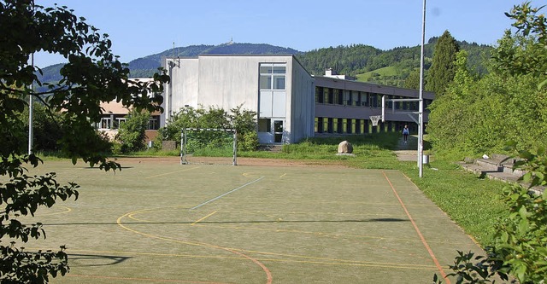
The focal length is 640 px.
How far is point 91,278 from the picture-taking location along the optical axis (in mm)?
8719

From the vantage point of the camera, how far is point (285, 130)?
5594cm

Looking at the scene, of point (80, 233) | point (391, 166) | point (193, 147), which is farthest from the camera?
point (193, 147)

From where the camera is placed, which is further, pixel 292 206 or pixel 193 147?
pixel 193 147

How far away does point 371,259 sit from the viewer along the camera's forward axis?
1062 cm

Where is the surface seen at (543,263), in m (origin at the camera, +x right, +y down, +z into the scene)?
(1.34, 0.61, 3.19)

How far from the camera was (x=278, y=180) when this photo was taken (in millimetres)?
29188

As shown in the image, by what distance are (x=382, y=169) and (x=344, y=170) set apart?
2963 mm

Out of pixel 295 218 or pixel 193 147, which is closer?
pixel 295 218

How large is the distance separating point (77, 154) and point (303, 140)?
2186 inches

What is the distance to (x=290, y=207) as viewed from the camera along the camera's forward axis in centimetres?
1834

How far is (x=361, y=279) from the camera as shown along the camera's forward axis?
907 cm

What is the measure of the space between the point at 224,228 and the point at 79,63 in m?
10.0

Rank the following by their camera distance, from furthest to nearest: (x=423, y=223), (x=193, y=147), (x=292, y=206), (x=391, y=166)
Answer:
(x=193, y=147) → (x=391, y=166) → (x=292, y=206) → (x=423, y=223)

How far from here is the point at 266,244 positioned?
1191cm

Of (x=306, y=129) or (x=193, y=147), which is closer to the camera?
(x=193, y=147)

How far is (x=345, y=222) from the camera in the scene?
15500 mm

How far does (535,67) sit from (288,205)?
1522 centimetres

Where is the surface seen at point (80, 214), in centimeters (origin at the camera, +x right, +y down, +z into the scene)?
(-476, 179, 1585)

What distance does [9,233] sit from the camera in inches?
171

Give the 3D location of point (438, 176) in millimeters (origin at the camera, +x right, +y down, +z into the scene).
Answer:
(7815, 1664, 30484)

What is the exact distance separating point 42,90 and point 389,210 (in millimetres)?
14690

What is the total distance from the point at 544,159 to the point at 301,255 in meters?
7.81
